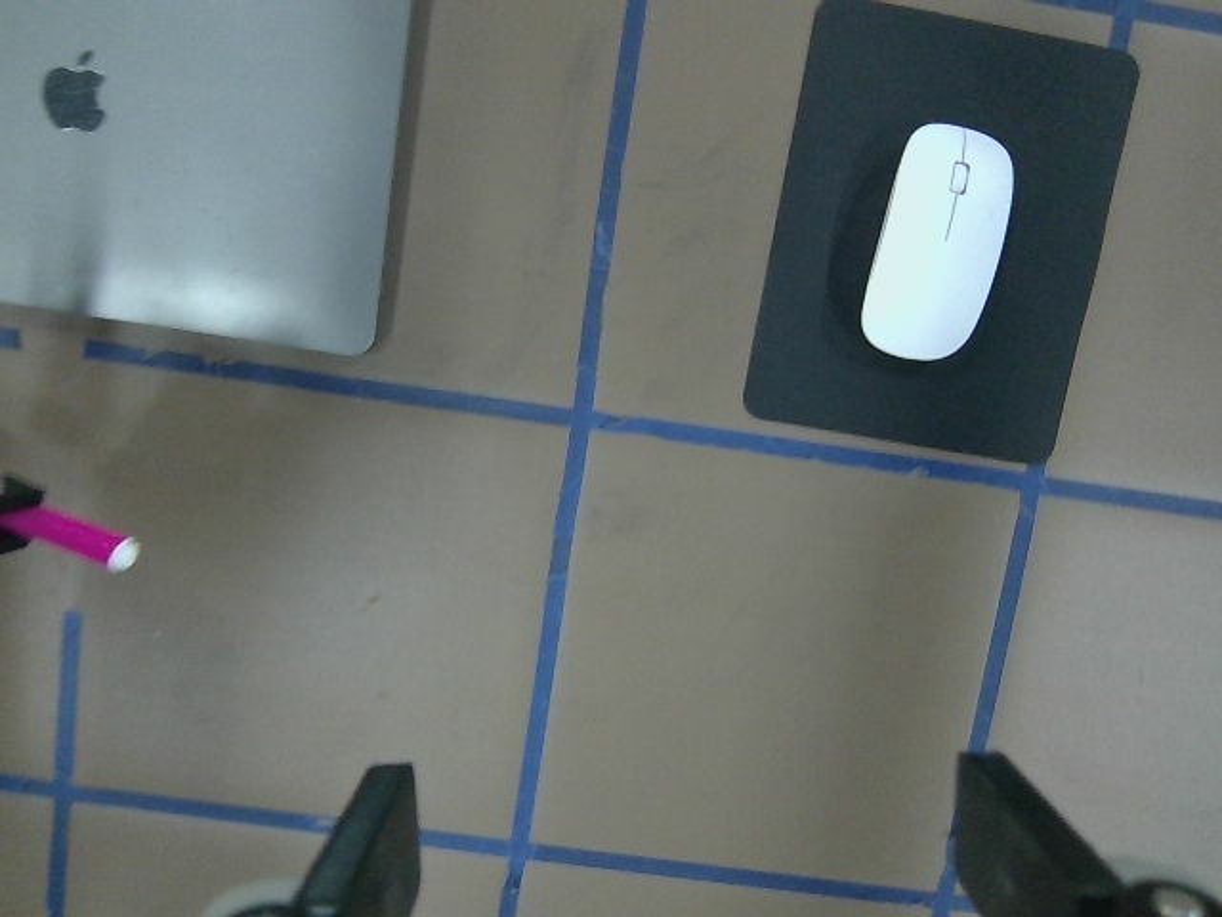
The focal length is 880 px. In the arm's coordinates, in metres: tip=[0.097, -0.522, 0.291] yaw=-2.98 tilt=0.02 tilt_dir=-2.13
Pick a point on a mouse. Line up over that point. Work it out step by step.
Mouse: at (951, 191)
Spot straight below the gripper: (631, 526)
Gap right in the image ≈ 0.152 m
Gap up in the image ≈ 0.163 m
Image right, in the arm's axes = (cos(yaw), sin(yaw)) = (cos(-2.98), sin(-2.98)) = (-0.987, -0.161)
Image up, in the arm's axes = (-sin(yaw), cos(yaw)) = (0.161, -0.987)
Move = gap right * image right + gap up * image up = 0.152 * (-0.987, -0.161) + 0.163 * (0.161, -0.987) = (-0.124, -0.185) m
Target = tip + move = (0.097, -0.522) + (-0.124, -0.185) = (-0.027, -0.707) m
Length of the move = sqrt((-0.124)^2 + (-0.185)^2) = 0.223 m
Lined up before the move (within 0.02 m)? 0.223 >= 0.02, so no
